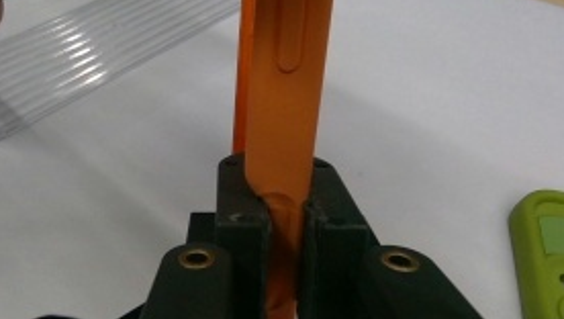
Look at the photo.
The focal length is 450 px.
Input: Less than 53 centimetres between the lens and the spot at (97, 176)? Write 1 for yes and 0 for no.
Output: 1
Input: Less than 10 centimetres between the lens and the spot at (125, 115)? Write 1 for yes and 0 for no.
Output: 0
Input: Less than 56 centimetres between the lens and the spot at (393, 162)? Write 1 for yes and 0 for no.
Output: 1
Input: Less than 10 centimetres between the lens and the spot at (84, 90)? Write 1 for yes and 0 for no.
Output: 0
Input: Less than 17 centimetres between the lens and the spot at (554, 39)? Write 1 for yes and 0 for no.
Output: 0
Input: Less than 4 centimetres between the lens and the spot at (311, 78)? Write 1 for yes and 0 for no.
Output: 0
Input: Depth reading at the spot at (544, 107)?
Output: 26.8 centimetres
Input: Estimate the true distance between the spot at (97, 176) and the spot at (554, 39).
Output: 30.5 centimetres
